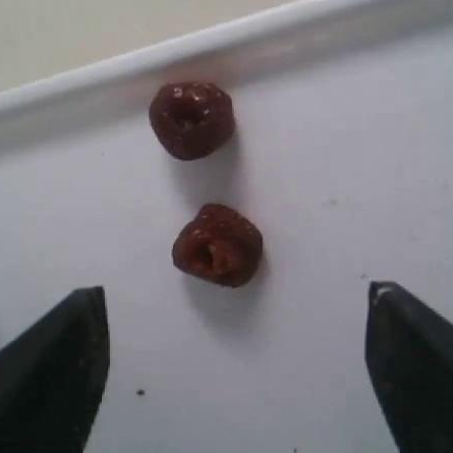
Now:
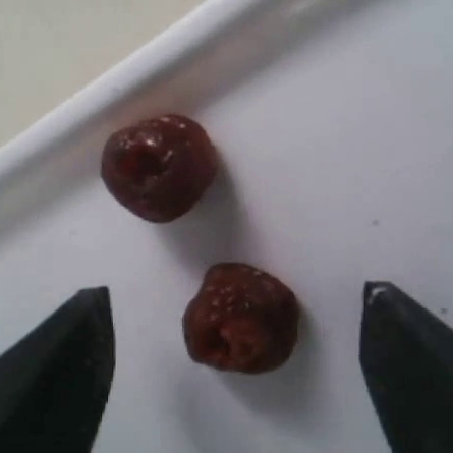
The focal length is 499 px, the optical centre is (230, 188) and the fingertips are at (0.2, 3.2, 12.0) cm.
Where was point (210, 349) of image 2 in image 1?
[195, 258]
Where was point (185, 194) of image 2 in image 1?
[210, 143]
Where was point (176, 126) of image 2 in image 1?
[215, 93]
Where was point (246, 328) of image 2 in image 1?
[228, 248]
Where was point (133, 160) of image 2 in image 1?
[180, 107]
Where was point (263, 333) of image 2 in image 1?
[238, 255]
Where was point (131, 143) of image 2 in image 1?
[183, 94]
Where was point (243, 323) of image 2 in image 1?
[227, 244]
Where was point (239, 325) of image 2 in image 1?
[224, 245]
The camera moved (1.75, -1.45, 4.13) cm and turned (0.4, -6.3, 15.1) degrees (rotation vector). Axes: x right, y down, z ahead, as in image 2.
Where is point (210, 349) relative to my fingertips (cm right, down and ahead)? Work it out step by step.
Match in image 1: (195, 258)
Lens distortion: small
Corrected for the turn = (195, 258) rotated by (-0.4, 6.3, -15.1) degrees = (269, 261)
Parallax in y = 261 − 349 = -88 px
Pixels from centre = 261 − 188 = 73 px
Depth = (focal length × move down − pixels from centre × move ahead) ÷ parallax = (499 × (-1.45) − 73 × 4.13) ÷ (-88) = (-723.55 − 301.49) ÷ (-88) = -1025.04 ÷ (-88) = 11.6 cm
Right of the camera = (x − centre x) × depth ÷ focal length = (210 − 230) × 11.6 ÷ 499 = -0.5 cm
Down from the camera = (y − centre y) × depth ÷ focal length = (349 − 188) × 11.6 ÷ 499 = 3.7 cm
From the fingertips = (right, down, depth) − fingertips = (-0.5, 3.7, 11.6) − (0.2, 3.2, 12.0) = (-0.7, 0.5, -0.4) cm
Would the fingertips close on that exact spot? yes
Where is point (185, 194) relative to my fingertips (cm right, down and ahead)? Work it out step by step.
Match in image 1: (210, 143)
Lens distortion: small
Corrected for the turn = (210, 143) rotated by (-0.4, 6.3, -15.1) degrees = (254, 146)
Parallax in x = 254 − 185 = 69 px
Pixels from centre = 254 − 230 = 24 px
Depth = (focal length × move right − pixels from centre × move ahead) ÷ parallax = (499 × 1.75 − 24 × 4.13) ÷ 69 = (873.25 − 99.12) ÷ 69 = 774.13 ÷ 69 = 11.2 cm
Right of the camera = (x − centre x) × depth ÷ focal length = (185 − 230) × 11.2 ÷ 499 = -1.0 cm
Down from the camera = (y − centre y) × depth ÷ focal length = (194 − 188) × 11.2 ÷ 499 = 0.1 cm
From the fingertips = (right, down, depth) − fingertips = (-1.0, 0.1, 11.2) − (0.2, 3.2, 12.0) = (-1.2, -3.1, -0.8) cm
Would the fingertips close on that exact spot? no
